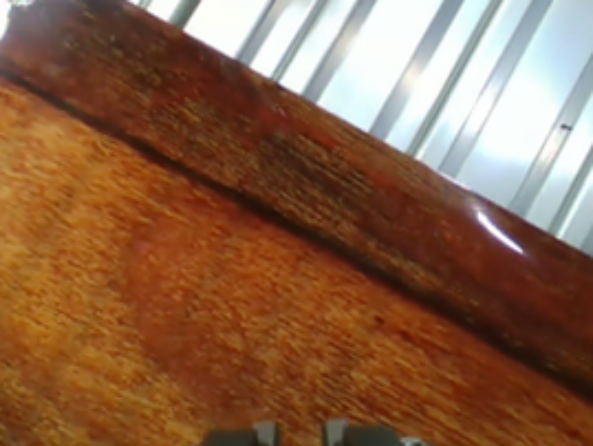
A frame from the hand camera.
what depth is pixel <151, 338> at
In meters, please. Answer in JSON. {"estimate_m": 0.485}
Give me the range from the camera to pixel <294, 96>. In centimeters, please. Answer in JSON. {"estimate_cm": 50.2}
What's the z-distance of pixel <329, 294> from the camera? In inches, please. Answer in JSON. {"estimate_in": 19.1}
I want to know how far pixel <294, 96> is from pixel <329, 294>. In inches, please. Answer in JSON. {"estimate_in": 4.0}
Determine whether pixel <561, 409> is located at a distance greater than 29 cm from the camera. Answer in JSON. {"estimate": true}
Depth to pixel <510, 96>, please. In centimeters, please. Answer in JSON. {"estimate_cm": 50.2}
